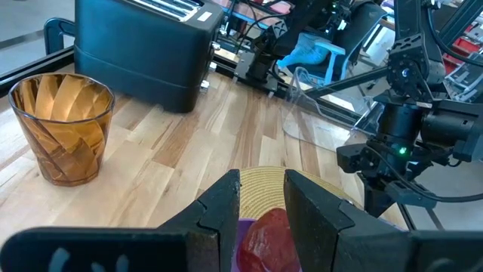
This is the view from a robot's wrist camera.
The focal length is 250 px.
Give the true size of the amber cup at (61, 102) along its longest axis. 0.133m
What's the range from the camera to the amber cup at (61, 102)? 0.292m
